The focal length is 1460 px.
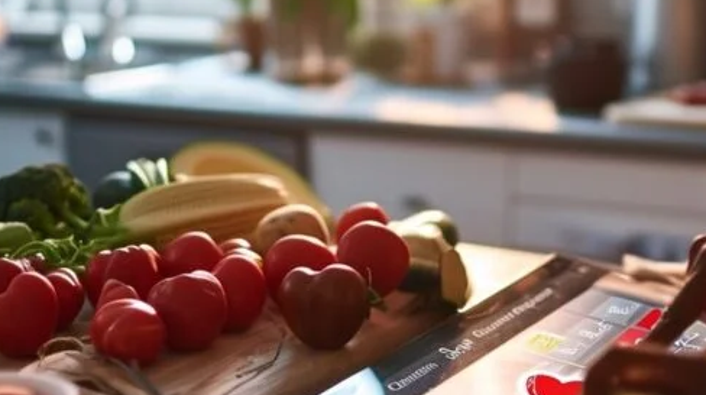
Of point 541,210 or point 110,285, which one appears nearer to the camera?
point 110,285

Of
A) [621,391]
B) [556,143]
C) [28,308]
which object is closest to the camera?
[621,391]

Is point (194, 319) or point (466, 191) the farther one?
point (466, 191)

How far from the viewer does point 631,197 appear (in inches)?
105

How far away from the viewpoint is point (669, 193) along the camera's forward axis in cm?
261

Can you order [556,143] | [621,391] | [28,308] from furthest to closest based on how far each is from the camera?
[556,143] → [28,308] → [621,391]

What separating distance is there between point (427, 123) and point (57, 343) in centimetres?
145

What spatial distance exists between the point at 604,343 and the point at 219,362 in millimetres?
397

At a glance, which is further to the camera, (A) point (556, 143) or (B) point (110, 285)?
(A) point (556, 143)

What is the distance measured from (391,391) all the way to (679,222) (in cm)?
136

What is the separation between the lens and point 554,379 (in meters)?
1.40

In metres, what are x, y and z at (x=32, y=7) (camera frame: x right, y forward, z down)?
(-0.92, 4.25, -0.54)

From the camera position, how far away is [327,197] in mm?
2907

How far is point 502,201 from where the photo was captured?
9.08 ft

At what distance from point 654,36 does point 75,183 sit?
5.27 ft

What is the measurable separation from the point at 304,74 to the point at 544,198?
2.72 feet

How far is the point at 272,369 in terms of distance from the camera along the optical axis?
1.41m

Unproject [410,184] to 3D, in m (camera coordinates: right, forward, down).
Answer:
(0.11, 2.84, -0.02)

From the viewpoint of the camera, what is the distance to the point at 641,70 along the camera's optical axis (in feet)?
10.1

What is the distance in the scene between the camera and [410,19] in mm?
3548

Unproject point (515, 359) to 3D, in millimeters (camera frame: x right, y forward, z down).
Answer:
(163, 1457, 162)

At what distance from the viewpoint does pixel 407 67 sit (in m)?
3.39

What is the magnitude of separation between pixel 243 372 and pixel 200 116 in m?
1.63
